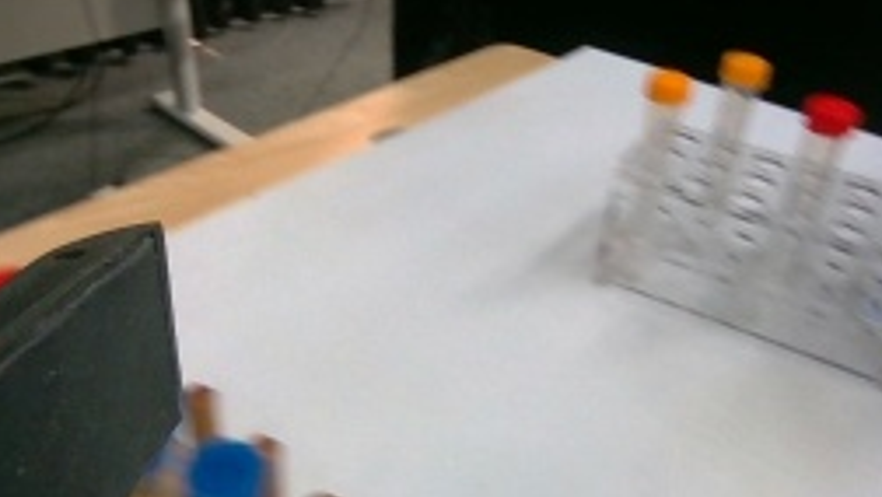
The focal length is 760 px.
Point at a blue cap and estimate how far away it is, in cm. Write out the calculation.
Pixel: (225, 474)
Edge pixels: (190, 493), (257, 493)
Apparent size = 257 - 190 = 67 px
Physical size ≈ 1.3 cm
Depth = focal length · physical size / apparent size = 760 · 1.3 / 67 = 14.7 cm
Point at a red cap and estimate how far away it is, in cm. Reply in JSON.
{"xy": [834, 113], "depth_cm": 32.9}
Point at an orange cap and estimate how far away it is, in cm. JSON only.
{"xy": [747, 71], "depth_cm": 38.8}
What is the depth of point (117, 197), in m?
0.50
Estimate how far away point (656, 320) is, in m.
0.40
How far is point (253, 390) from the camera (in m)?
0.34
